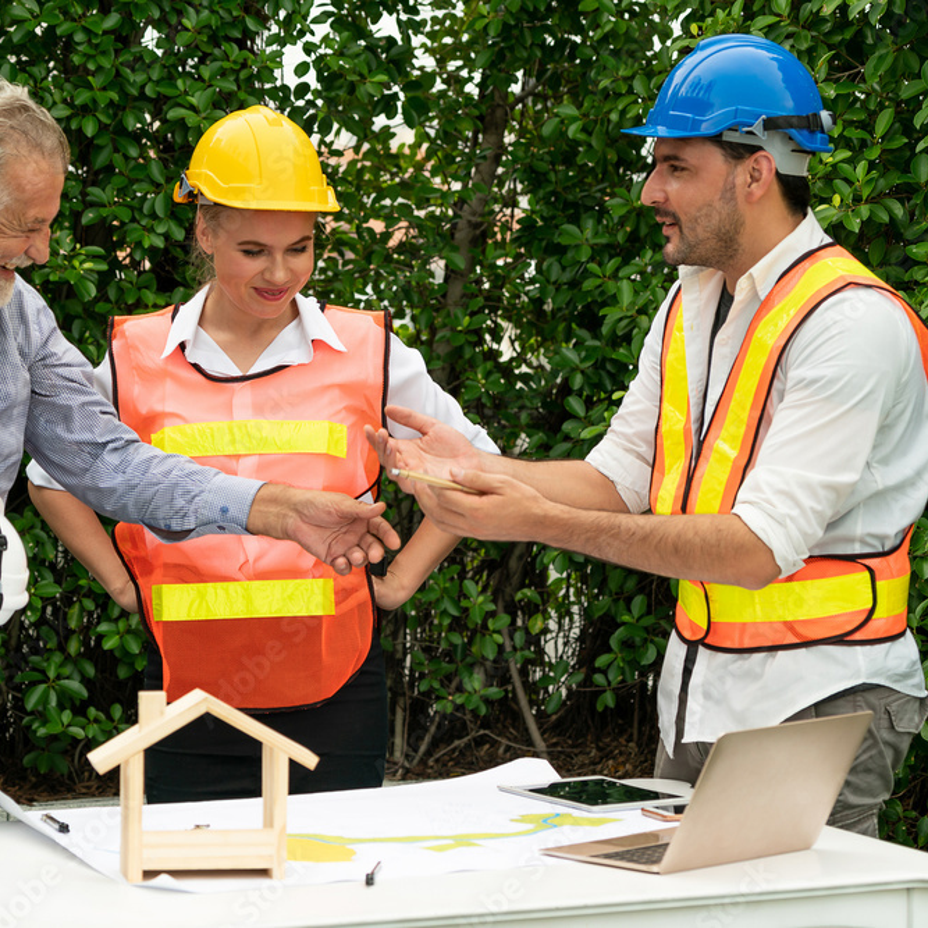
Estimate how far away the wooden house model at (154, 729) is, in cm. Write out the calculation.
Opposite edges: (87, 756), (318, 758)
True size ≈ 26.6 cm
Size in the image = √((318 − 87)² + (758 − 756)²) = 231 px
Focal length ≈ 3070 px
Depth = focal length × true size ÷ size in the image = 3070 × 26.6 ÷ 231 = 353.5 cm
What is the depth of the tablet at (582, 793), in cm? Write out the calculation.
Opposite edges: (513, 793), (686, 794)
True size ≈ 21.7 cm
Size in the image = √((686 − 513)² + (794 − 793)²) = 173 px
Depth = focal length × true size ÷ size in the image = 3070 × 21.7 ÷ 173 = 385.1 cm
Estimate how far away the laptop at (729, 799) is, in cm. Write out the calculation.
Opposite edges: (543, 850), (837, 796)
True size ≈ 34.6 cm
Size in the image = √((837 − 543)² + (850 − 796)²) = 299 px
Depth = focal length × true size ÷ size in the image = 3070 × 34.6 ÷ 299 = 355.3 cm
